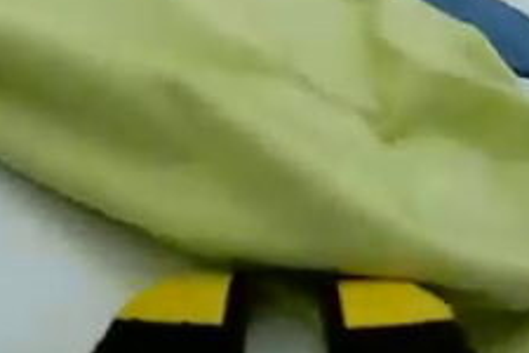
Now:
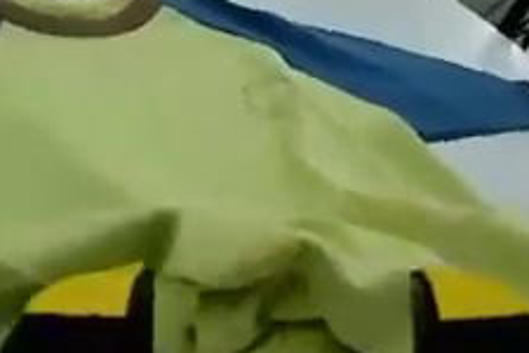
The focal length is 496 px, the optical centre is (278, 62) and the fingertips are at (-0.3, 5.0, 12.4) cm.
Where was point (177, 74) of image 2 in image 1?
out of view
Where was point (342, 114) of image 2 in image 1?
[425, 16]
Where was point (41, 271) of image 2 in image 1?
[94, 69]
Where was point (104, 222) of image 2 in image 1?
[170, 47]
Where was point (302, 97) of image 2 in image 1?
out of view
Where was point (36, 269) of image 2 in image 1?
[88, 66]
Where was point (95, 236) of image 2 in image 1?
[158, 55]
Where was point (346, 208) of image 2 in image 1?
[421, 90]
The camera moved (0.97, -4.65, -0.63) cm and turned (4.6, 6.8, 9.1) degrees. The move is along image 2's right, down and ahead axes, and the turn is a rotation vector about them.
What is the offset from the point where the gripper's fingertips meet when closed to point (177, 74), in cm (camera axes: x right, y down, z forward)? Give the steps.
Match in image 1: out of view, so can't triangulate
Depth by eye ≈ 28.5 cm
Right of the camera = (x - centre x) × depth / focal length = (177 - 278) × 28.5 / 496 = -5.8 cm
Down from the camera = (y - centre y) × depth / focal length = (74 - 62) × 28.5 / 496 = 0.7 cm
From the fingertips = (right, down, depth) - fingertips = (-5.8, 0.7, 28.5) - (-0.3, 5.0, 12.4) = (-5.5, -4.3, 16.1) cm
If I closed now, would that point be between the fingertips? no
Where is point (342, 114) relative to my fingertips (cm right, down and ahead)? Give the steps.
Match in image 1: (425, 16)
Lens distortion: small
Corrected for the turn = (425, 16) rotated by (-4.6, -6.8, -9.1) degrees = (357, 39)
Disparity in y = 39 - 114 = -75 px
Pixels from centre = 39 - 62 = -23 px
Depth = (focal length × move down - pixels from centre × move ahead) / disparity = (496 × (-4.65) - (-23) × (-0.63)) / (-75) = (-2306.4 - 14.49) / (-75) = -2320.89 / (-75) = 30.9 cm
Right of the camera = (x - centre x) × depth / focal length = (342 - 278) × 30.9 / 496 = 4.0 cm
Down from the camera = (y - centre y) × depth / focal length = (114 - 62) × 30.9 / 496 = 3.2 cm
From the fingertips = (right, down, depth) - fingertips = (4.0, 3.2, 30.9) - (-0.3, 5.0, 12.4) = (4.3, -1.8, 18.5) cm
If I closed now, would that point be between the fingertips? no
